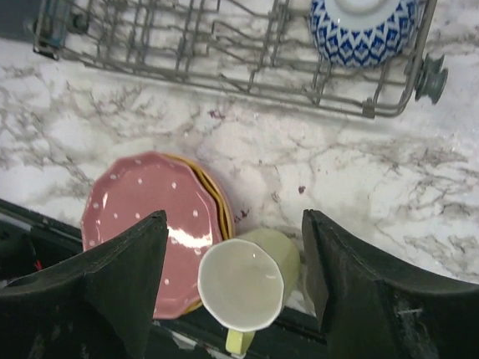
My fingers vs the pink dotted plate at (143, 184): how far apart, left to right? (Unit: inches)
left 4.9 in
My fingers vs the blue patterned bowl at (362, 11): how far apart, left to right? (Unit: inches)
right 4.4 in
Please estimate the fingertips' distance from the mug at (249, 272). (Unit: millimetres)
218 mm
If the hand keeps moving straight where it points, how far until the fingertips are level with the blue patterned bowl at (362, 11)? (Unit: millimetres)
229 mm
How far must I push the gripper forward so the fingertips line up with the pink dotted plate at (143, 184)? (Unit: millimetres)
173 mm
